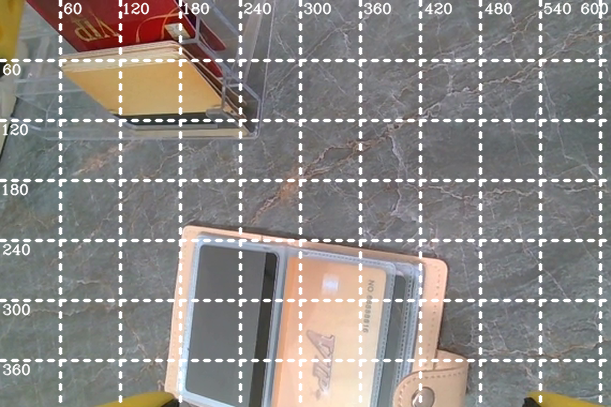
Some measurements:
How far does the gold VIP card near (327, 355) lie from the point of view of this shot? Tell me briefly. Its depth is about 20.6 centimetres.
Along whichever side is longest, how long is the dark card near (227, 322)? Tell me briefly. I'd say 8.5 centimetres.
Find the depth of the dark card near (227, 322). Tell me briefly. The camera is 23.3 centimetres from the dark card near (227, 322).
